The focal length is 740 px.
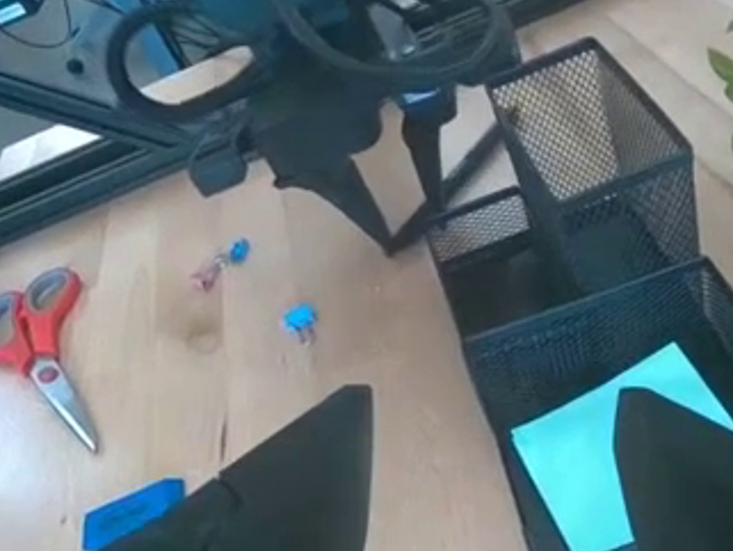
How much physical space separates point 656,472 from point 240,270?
40.6 cm

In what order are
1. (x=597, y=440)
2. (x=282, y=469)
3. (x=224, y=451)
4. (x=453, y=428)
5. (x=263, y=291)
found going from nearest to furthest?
1. (x=282, y=469)
2. (x=597, y=440)
3. (x=453, y=428)
4. (x=224, y=451)
5. (x=263, y=291)

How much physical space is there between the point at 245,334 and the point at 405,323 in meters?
0.099

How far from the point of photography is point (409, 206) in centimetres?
45.7

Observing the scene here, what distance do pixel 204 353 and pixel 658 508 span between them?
368mm

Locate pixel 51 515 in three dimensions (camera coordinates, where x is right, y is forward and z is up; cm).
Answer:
(-15.9, 38.4, -12.2)

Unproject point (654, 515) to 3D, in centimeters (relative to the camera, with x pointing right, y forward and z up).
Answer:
(3.6, 8.8, -3.0)

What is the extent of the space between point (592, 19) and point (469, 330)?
1.001 ft

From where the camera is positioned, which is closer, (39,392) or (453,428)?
(453,428)

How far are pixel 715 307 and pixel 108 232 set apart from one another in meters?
0.445

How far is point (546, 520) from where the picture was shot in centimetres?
27.6

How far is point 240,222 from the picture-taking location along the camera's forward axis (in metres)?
0.516

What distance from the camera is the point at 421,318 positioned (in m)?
0.386

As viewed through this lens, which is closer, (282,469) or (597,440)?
(282,469)

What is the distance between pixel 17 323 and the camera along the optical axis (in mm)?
509

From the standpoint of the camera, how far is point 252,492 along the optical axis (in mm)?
71

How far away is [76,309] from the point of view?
51.3 centimetres

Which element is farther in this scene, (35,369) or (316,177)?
(35,369)

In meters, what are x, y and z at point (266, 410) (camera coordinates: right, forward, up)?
(-0.050, 0.379, -0.069)

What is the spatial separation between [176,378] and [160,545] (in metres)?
0.373

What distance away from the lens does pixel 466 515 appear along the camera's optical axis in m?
0.294

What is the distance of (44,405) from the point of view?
0.452 m

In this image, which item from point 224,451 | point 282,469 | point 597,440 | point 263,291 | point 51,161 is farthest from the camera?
point 51,161
